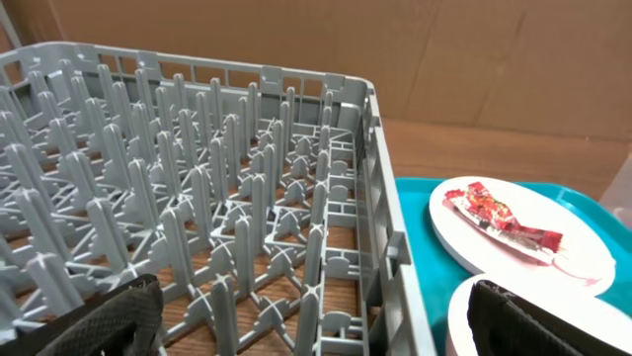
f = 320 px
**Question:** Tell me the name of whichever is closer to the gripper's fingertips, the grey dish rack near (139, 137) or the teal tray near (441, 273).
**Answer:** teal tray

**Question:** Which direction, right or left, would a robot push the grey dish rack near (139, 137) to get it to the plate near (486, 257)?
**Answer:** right

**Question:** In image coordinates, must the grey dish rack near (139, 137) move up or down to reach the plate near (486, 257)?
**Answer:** down

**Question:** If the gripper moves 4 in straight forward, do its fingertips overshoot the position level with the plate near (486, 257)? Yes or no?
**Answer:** no

